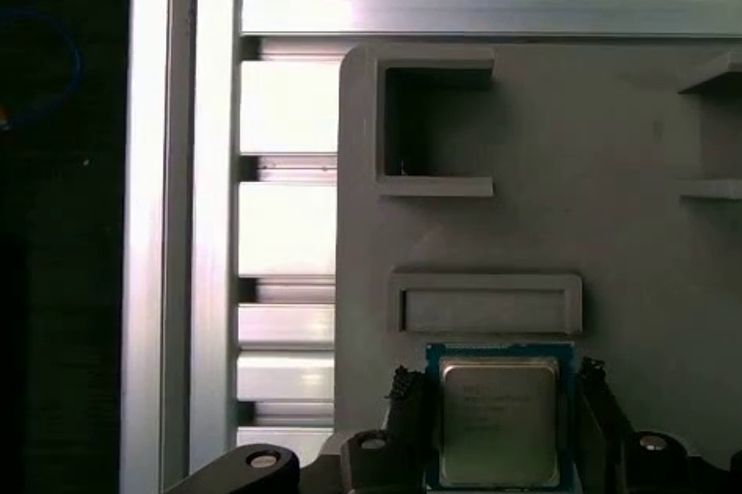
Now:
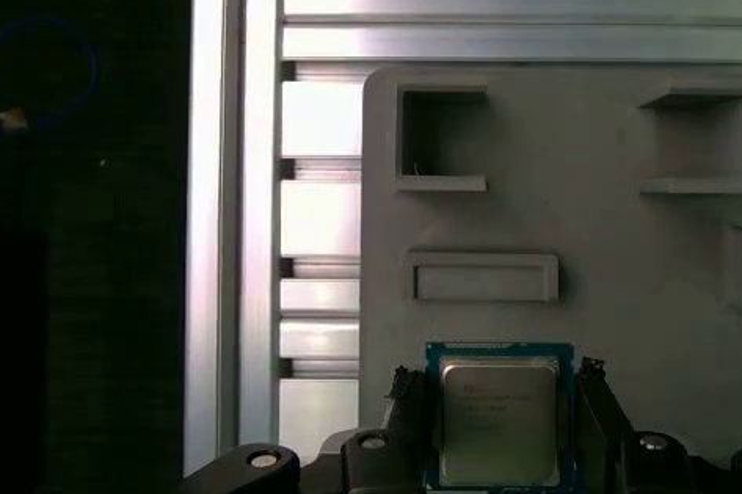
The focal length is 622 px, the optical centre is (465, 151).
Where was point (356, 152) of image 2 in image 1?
[333, 148]
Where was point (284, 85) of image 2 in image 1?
[244, 66]
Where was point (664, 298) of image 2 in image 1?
[710, 328]
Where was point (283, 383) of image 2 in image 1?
[240, 431]
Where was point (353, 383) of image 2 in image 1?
[328, 431]
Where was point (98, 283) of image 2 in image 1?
[80, 288]
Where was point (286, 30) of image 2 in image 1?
out of view
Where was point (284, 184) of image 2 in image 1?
[243, 187]
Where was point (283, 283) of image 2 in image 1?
[241, 308]
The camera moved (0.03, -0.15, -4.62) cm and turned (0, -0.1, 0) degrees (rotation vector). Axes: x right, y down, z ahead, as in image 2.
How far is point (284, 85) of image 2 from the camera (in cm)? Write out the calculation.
Match in image 1: (244, 66)
Lens distortion: small
Without the rotation = (244, 66) rotated by (0, 0.1, 0) degrees = (245, 66)
Disparity in x = 245 - 284 = -39 px
Pixels from centre = 245 - 465 = -220 px
Depth = (focal length * move right - pixels from centre * move ahead) / disparity = (622 * 0.03 - (-220) * (-4.62)) / (-39) = (18.66 - 1016.4) / (-39) = -997.74 / (-39) = 25.6 cm
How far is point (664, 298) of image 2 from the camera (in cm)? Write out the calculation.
Match in image 1: (710, 328)
Lens distortion: small
Without the rotation = (710, 328) rotated by (0, 0.1, 0) degrees = (711, 328)
Disparity in x = 711 - 664 = 47 px
Pixels from centre = 711 - 465 = 246 px
Depth = (focal length * move right - pixels from centre * move ahead) / disparity = (622 * 0.03 - 246 * (-4.62)) / 47 = (18.66 - (-1136.52)) / 47 = 1155.18 / 47 = 24.6 cm
